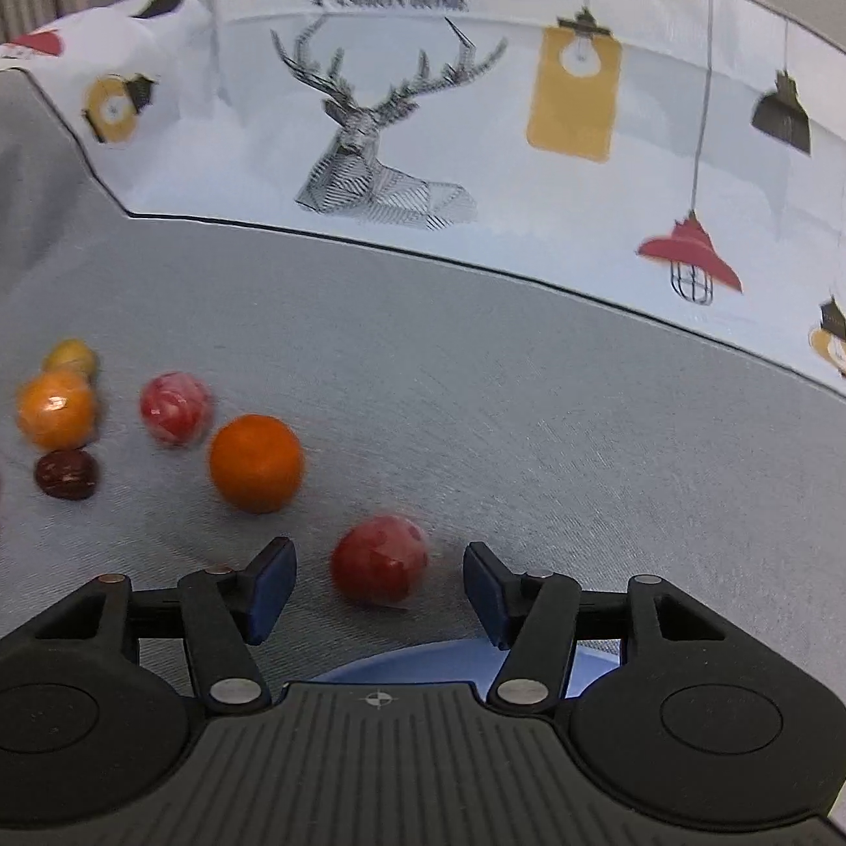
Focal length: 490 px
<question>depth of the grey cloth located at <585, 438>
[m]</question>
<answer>0.202 metres</answer>
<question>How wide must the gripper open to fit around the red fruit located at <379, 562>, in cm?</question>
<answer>3.2 centimetres</answer>
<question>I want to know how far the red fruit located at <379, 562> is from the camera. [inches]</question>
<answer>5.9 inches</answer>
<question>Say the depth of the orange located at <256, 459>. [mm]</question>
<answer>172 millimetres</answer>
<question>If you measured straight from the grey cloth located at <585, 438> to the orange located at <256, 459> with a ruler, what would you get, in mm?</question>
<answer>138 millimetres</answer>
